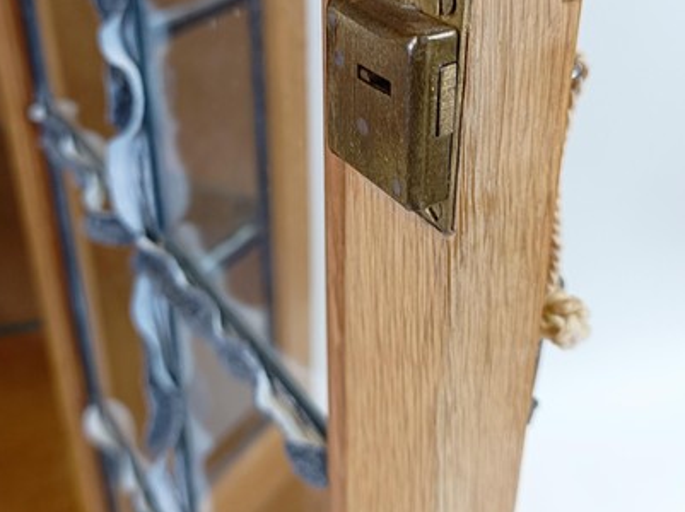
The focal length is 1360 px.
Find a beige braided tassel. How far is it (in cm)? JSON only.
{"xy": [557, 301], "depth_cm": 37.1}
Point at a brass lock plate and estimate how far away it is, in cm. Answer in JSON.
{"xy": [398, 82], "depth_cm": 30.2}
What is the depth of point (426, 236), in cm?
32.6
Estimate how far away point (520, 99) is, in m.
0.306
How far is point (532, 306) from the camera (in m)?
0.341
